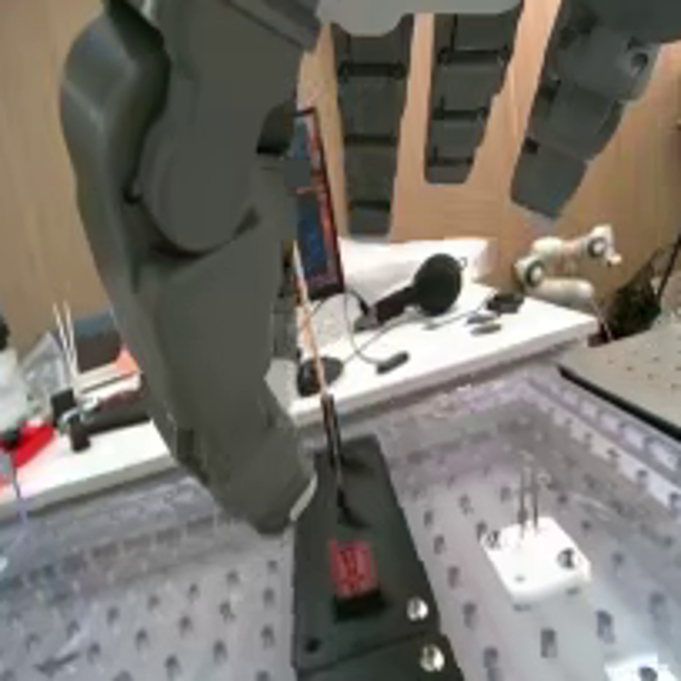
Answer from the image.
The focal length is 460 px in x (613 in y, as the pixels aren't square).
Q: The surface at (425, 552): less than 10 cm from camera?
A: No
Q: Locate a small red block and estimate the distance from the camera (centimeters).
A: (352, 569), 22 cm
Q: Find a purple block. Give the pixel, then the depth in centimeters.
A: Purple block not found
